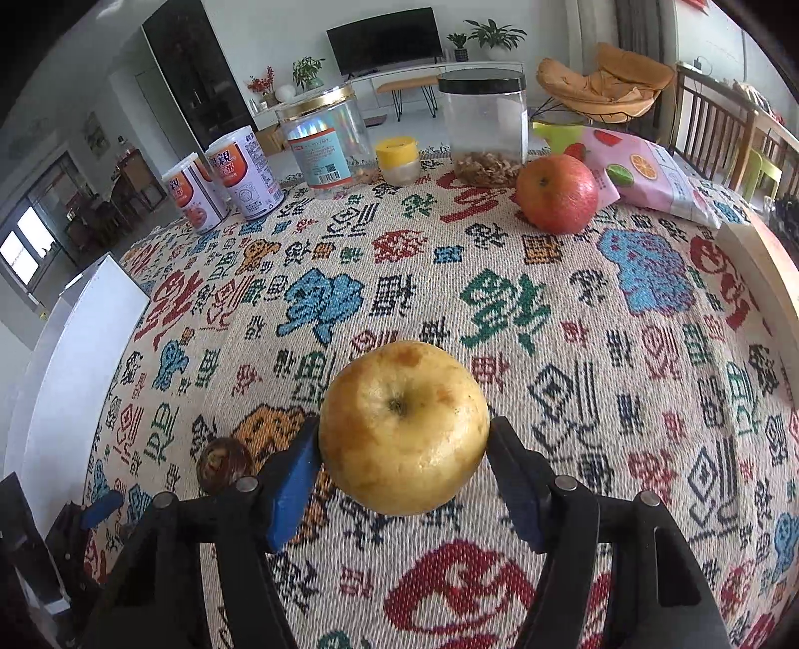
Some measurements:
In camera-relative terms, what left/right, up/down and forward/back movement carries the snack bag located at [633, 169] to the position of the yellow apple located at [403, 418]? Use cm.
Left 21.1 centimeters, then down 18.3 centimeters, then back 9.2 centimeters
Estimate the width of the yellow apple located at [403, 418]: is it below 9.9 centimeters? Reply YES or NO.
YES
